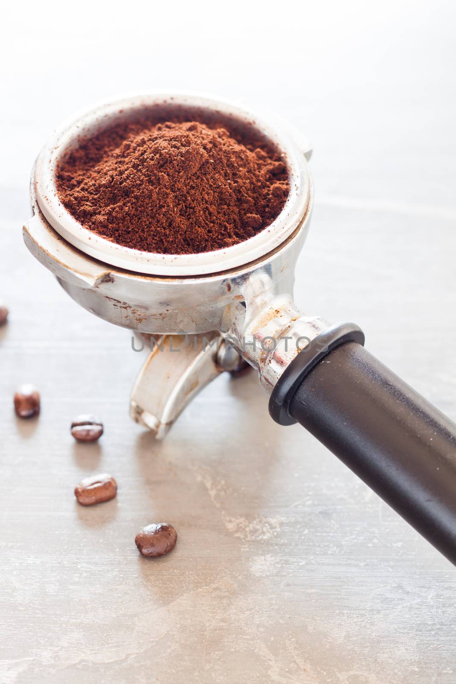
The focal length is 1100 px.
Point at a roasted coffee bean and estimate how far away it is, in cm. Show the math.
Location: (156, 540)
Edge pixels: (136, 546), (176, 533)
Apparent size = √((176 - 136)² + (546 - 533)²) = 42 px
Real size ≈ 1.0 cm
Depth = focal length × real size / apparent size = 1100 × 1.0 / 42 = 26.2 cm
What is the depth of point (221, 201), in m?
0.266
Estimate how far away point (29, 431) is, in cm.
30.4
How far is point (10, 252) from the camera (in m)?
0.355
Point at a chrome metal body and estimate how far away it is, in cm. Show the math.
Location: (185, 284)
Edge pixels: (24, 227), (316, 334)
Apparent size = √((316 - 24)² + (334 - 227)²) = 311 px
Real size ≈ 7.4 cm
Depth = focal length × real size / apparent size = 1100 × 7.4 / 311 = 26.2 cm
